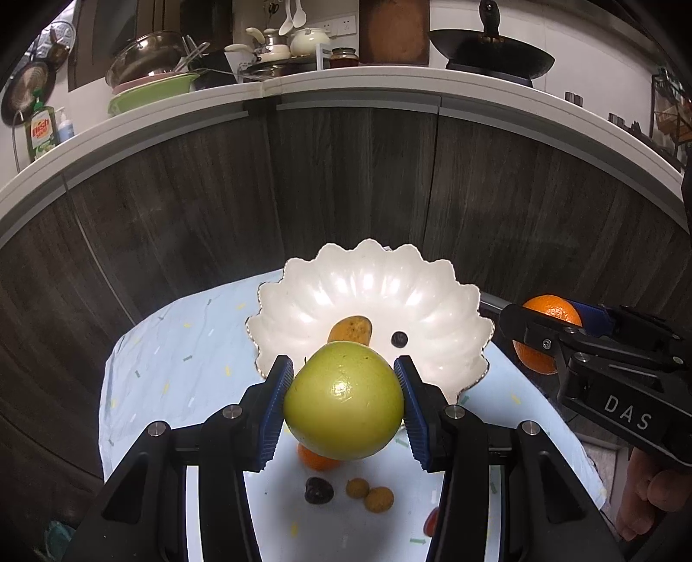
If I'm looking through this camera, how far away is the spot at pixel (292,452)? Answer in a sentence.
The spot at pixel (292,452) sits about 23.8 centimeters away.
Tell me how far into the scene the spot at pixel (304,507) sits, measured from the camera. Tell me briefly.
19.4 centimeters from the camera.
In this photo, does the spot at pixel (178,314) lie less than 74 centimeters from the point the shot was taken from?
yes
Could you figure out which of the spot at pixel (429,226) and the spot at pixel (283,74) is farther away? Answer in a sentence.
The spot at pixel (283,74) is further away.
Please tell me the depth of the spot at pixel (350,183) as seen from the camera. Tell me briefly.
49.5 centimeters, roughly.
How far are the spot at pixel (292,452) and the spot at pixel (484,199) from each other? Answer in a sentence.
It's about 44.8 centimeters.
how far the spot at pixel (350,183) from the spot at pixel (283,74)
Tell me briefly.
Around 74.6 centimeters, point to point.
